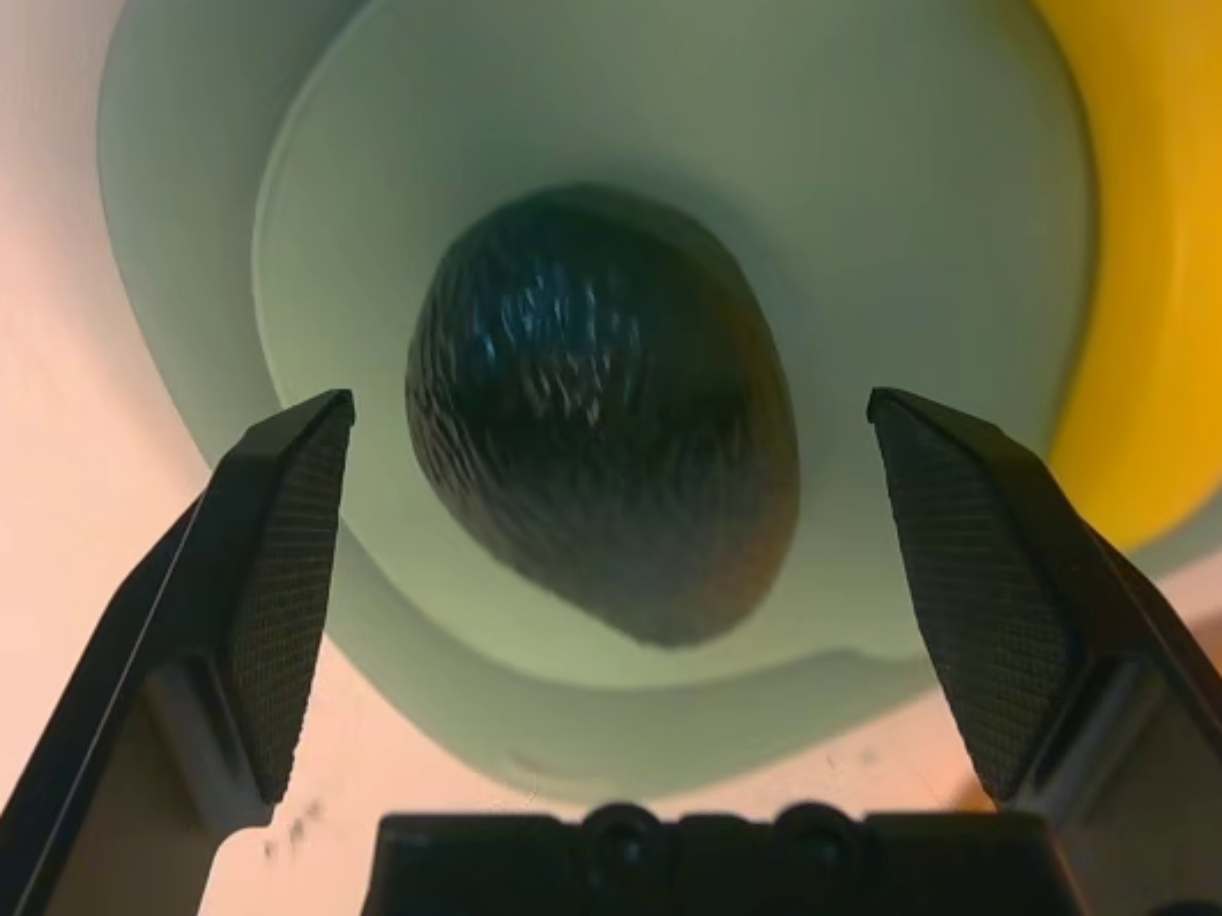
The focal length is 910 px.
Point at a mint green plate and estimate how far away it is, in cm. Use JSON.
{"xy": [758, 21], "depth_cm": 15.0}
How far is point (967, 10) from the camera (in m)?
0.153
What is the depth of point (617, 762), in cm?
19.9
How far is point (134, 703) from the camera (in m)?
0.073
